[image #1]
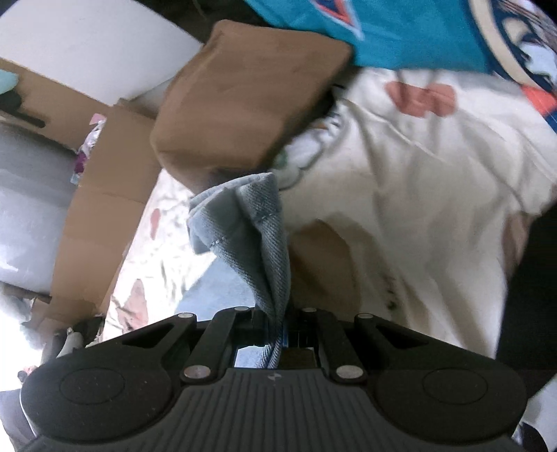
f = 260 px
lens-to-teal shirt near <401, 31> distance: 16.5 centimeters
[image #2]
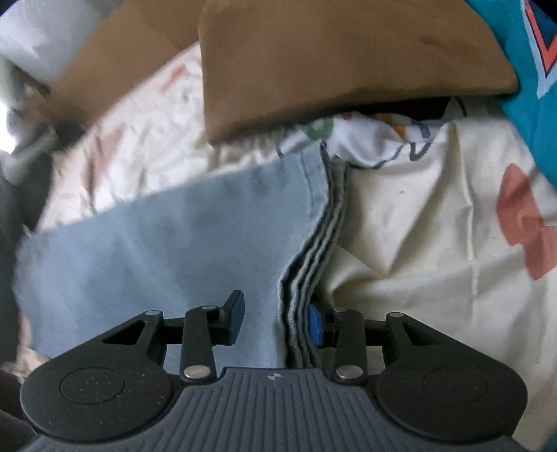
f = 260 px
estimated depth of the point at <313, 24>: 15.8 centimeters
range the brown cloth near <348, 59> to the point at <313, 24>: 5.0 centimeters
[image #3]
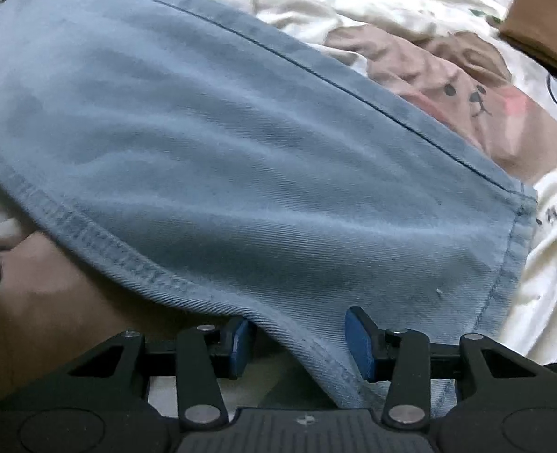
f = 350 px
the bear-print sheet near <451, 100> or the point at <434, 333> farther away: the bear-print sheet near <451, 100>
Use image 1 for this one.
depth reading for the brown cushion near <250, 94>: 30.2 centimeters
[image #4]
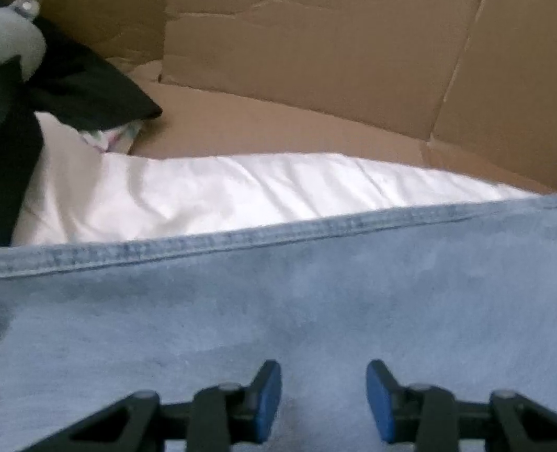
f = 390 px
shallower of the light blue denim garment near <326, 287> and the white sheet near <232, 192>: the light blue denim garment
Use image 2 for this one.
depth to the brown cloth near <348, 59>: 15.3 centimeters
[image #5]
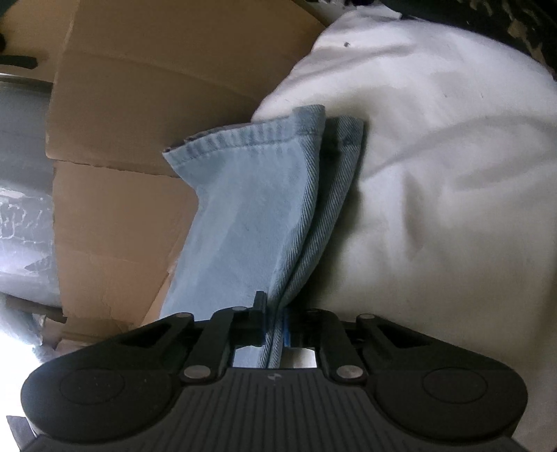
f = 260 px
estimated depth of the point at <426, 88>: 9.8 centimeters
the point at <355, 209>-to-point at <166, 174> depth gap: 12.5 centimeters
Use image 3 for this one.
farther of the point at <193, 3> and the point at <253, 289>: the point at <193, 3>
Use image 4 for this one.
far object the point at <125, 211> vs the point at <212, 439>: the point at <125, 211>
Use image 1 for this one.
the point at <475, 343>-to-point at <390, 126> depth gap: 10.4 centimeters
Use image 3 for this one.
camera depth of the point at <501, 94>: 22.9 centimeters
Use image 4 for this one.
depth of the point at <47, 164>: 20.4 centimeters
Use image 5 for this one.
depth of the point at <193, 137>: 21.5 centimeters
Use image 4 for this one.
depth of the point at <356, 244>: 19.1 centimeters
